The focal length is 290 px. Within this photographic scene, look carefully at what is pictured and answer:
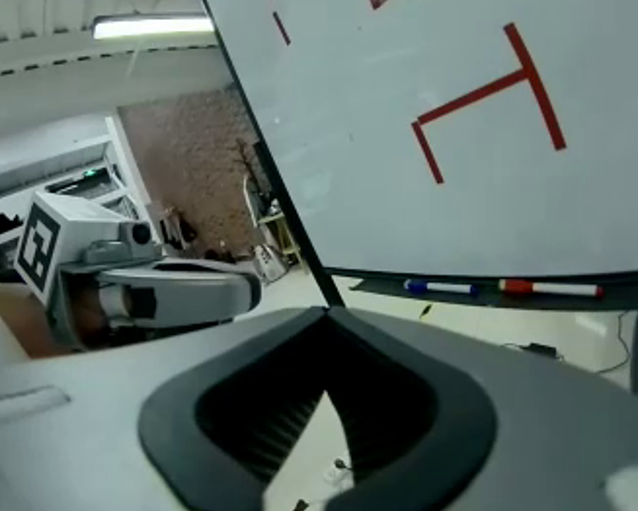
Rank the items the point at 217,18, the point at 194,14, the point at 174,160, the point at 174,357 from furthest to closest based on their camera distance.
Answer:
the point at 174,160 → the point at 194,14 → the point at 217,18 → the point at 174,357

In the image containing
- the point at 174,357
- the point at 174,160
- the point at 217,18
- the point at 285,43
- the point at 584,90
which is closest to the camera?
the point at 174,357

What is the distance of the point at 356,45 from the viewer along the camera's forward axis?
29.4 centimetres

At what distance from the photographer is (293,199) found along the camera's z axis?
1.994 feet

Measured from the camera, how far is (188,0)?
1.688 metres

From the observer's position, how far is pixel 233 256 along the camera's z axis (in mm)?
4458

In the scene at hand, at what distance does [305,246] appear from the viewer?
660mm

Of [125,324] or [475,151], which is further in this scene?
[475,151]

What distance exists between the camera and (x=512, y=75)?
7.75 inches

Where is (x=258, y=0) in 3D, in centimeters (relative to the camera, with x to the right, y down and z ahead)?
(-10.9, -41.2, 36.1)

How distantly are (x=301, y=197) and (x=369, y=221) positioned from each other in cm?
17.6

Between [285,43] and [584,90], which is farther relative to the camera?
[285,43]

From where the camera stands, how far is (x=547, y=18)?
14.5 cm

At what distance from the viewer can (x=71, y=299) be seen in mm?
173

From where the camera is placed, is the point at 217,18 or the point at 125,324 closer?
the point at 125,324

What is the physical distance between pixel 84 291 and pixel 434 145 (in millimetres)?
350

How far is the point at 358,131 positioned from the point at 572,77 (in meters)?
0.268

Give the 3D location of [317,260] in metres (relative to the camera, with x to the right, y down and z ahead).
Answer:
(-0.004, 0.011, 0.665)

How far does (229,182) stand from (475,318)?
330.0cm

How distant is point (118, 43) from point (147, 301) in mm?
2800

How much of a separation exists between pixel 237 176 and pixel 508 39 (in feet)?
12.118

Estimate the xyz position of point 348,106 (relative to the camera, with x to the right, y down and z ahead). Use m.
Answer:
(0.040, -0.201, 0.362)

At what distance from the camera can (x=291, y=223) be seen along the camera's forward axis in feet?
2.105
